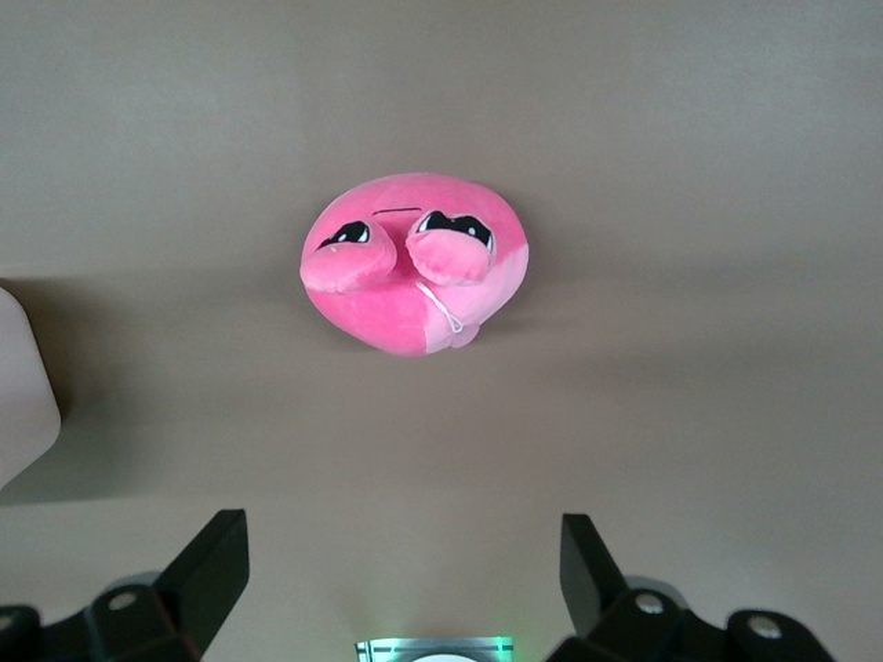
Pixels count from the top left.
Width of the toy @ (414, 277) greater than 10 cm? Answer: Yes.
